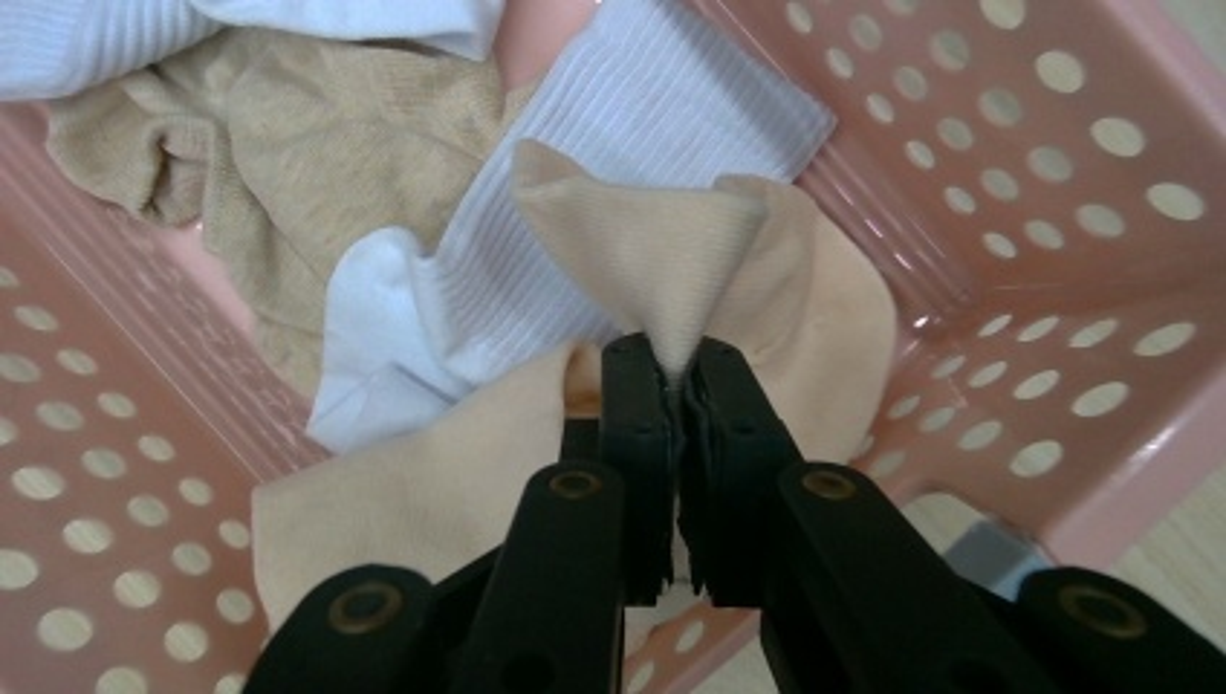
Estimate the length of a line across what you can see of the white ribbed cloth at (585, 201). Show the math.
Physical size ≈ 15.0 cm
Edges: (333, 447), (739, 51)
Size in pixels = √((739 − 333)² + (447 − 51)²) = 567 px
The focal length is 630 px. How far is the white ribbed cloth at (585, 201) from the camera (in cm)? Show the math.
Depth = focal length × physical size / size in pixels = 630 × 15.0 / 567 = 16.7 cm
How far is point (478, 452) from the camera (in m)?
0.14
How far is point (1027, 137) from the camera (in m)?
0.12
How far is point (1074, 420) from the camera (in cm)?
11.0
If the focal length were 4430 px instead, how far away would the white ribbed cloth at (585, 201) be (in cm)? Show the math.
Depth = focal length × physical size / size in pixels = 4430 × 15.0 / 567 = 117.2 cm
